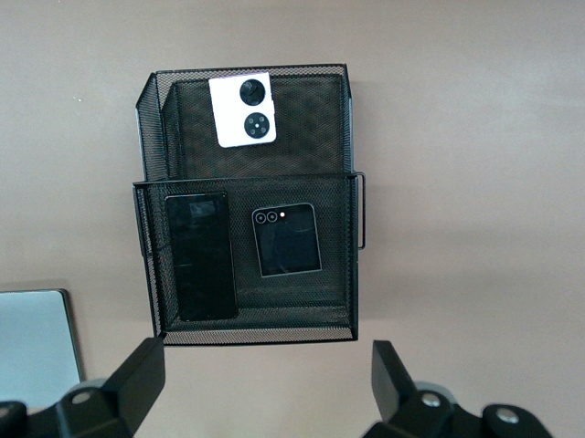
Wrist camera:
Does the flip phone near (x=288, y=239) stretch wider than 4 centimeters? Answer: Yes
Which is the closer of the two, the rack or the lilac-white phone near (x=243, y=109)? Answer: The lilac-white phone
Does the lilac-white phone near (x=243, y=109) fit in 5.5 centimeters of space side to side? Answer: No
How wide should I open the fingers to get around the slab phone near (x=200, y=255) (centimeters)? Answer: 7.3 centimeters
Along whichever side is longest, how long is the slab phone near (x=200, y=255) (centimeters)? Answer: 15.7 centimeters
